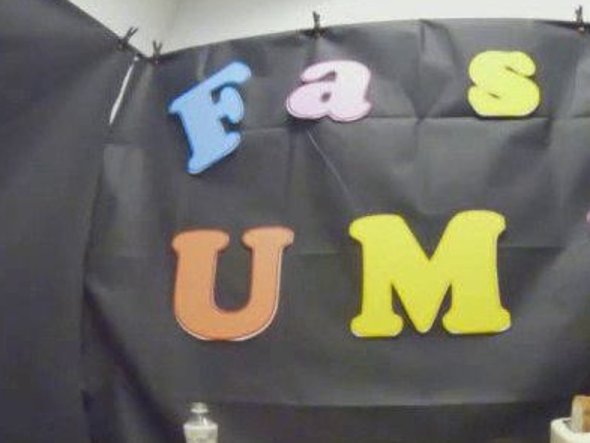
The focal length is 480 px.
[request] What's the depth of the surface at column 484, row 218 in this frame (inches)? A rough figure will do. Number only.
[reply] 40
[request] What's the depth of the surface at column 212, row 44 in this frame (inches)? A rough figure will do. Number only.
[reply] 56
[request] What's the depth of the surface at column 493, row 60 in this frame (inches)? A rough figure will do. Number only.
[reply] 46
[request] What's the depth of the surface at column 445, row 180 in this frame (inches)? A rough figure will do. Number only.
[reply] 42
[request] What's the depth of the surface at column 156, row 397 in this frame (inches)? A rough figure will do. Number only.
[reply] 42
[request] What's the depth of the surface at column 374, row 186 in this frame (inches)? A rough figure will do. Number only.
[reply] 44
